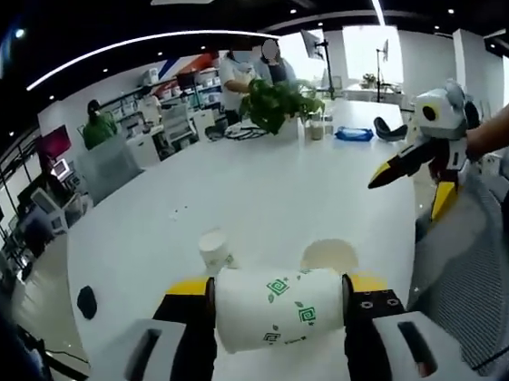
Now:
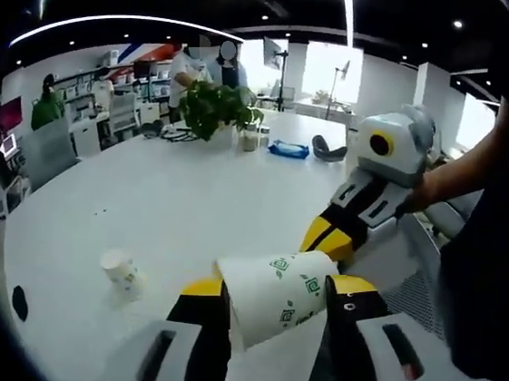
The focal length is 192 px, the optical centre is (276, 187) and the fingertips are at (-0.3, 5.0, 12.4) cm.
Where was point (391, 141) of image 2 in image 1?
[437, 110]
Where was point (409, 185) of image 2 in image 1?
[456, 137]
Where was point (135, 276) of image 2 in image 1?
[233, 257]
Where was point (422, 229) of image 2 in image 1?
[484, 188]
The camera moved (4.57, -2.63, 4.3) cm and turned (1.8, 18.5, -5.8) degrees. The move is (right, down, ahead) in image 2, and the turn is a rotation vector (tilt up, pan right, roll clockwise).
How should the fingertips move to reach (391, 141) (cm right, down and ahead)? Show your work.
Match in image 1: (437, 110)
Lens distortion: too large to triangulate
Estimated depth ≈ 15.4 cm
Right of the camera ≈ 10.9 cm
Down from the camera ≈ -4.2 cm
Offset = (right, down, depth) - fingertips = (10.9, -4.2, 15.4) - (-0.3, 5.0, 12.4) = (11.2, -9.2, 3.0) cm
Between the fingers? no
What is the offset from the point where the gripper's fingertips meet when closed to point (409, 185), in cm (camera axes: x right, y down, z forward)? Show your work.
Match in image 1: (456, 137)
Lens distortion: too large to triangulate
Estimated depth ≈ 16.5 cm
Right of the camera ≈ 13.9 cm
Down from the camera ≈ -0.2 cm
Offset = (right, down, depth) - fingertips = (13.9, -0.2, 16.5) - (-0.3, 5.0, 12.4) = (14.2, -5.2, 4.1) cm
Between the fingers? no
